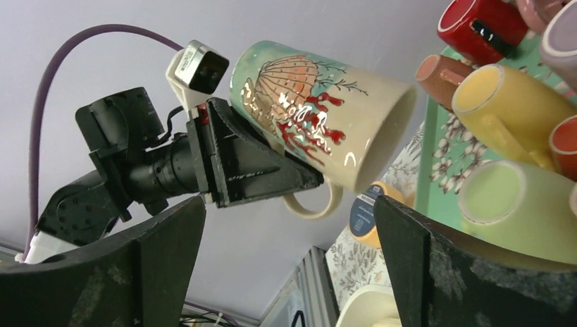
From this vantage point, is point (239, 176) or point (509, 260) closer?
point (509, 260)

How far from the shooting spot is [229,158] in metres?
0.279

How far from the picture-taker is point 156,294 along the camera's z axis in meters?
0.097

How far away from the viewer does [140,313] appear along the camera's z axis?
88mm

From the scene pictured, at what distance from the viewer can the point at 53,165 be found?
1.981ft

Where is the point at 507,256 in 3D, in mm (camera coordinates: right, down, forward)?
(54, 23, 73)

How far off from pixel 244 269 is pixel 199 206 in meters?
0.645

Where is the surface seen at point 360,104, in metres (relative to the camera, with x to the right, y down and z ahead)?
(0.048, -0.039, 0.203)

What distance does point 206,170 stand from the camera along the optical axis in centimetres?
27.5

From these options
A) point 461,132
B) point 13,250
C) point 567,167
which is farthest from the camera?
point 13,250

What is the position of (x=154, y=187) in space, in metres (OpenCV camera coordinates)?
(-0.136, 0.025, 0.310)

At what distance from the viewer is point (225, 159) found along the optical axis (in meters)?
0.276

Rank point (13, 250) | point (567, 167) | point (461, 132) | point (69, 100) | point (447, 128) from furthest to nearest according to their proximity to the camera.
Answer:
point (13, 250)
point (69, 100)
point (447, 128)
point (461, 132)
point (567, 167)

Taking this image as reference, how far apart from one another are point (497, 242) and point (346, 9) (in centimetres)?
44.1

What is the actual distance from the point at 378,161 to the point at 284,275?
1.977 ft

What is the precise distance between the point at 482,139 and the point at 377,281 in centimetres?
26.6

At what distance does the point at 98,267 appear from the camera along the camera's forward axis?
0.227 ft

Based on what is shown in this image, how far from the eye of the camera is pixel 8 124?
0.565 metres

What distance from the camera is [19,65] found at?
0.524 meters

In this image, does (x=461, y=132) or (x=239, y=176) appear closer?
(x=239, y=176)

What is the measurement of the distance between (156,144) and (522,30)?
0.496 m

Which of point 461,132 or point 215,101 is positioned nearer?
point 215,101

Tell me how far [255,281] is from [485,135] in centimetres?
62.2
